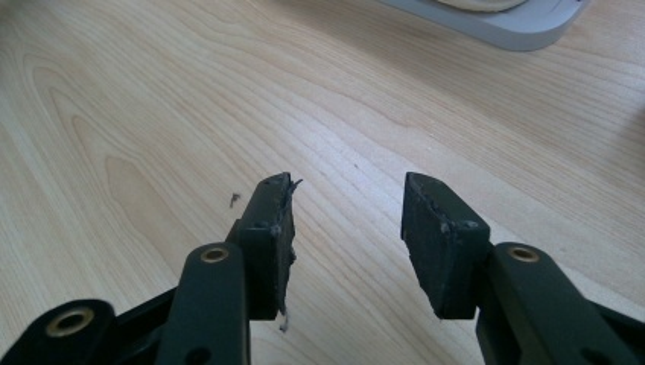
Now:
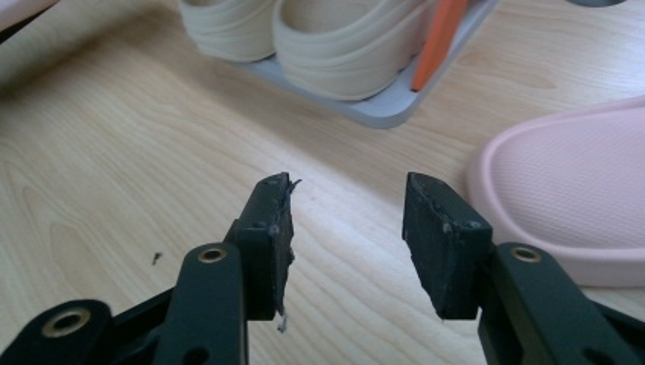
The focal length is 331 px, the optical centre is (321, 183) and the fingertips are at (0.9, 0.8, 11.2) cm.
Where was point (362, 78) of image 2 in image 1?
out of view
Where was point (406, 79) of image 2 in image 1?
out of view
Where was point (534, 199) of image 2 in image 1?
out of view
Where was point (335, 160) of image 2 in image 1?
[459, 90]
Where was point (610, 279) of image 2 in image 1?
out of view
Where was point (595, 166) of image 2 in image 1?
out of view
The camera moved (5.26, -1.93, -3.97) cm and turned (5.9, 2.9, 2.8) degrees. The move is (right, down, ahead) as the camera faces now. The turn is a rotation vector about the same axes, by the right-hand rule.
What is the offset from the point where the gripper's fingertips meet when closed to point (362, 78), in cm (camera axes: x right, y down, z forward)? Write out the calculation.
In image 1: out of view, so can't triangulate
Depth: about 20.8 cm
Right of the camera = (x - centre x) * depth / focal length = (362 - 321) * 20.8 / 331 = 2.6 cm
Down from the camera = (y - centre y) * depth / focal length = (78 - 183) * 20.8 / 331 = -6.6 cm
From the fingertips = (right, down, depth) - fingertips = (2.6, -6.6, 20.8) - (0.9, 0.8, 11.2) = (1.7, -7.4, 9.6) cm
Would closing now pinch that exact spot? no
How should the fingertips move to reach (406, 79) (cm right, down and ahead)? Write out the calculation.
In image 1: out of view, so can't triangulate
Depth: about 22.5 cm
Right of the camera = (x - centre x) * depth / focal length = (406 - 321) * 22.5 / 331 = 5.8 cm
Down from the camera = (y - centre y) * depth / focal length = (79 - 183) * 22.5 / 331 = -7.1 cm
From the fingertips = (right, down, depth) - fingertips = (5.8, -7.1, 22.5) - (0.9, 0.8, 11.2) = (4.9, -7.9, 11.3) cm
Would closing now pinch that exact spot? no
